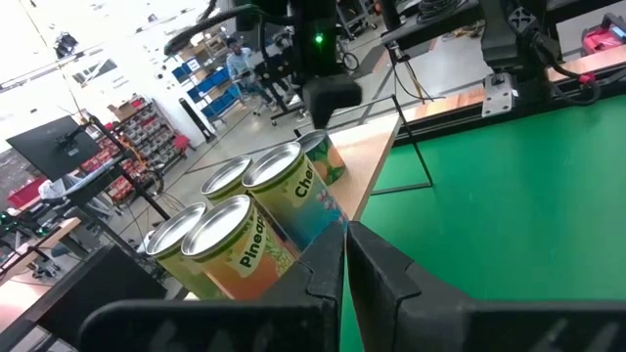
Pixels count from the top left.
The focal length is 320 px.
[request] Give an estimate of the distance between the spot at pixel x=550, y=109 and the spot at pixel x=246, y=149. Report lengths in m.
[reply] My estimate is 3.99 meters.
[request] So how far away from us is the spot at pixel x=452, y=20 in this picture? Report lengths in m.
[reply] Looks like 0.86 meters.
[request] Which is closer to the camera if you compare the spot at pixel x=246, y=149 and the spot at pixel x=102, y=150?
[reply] The spot at pixel x=102, y=150, I think.
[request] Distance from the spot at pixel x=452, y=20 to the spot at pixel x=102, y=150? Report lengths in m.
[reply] I get 3.40 meters.
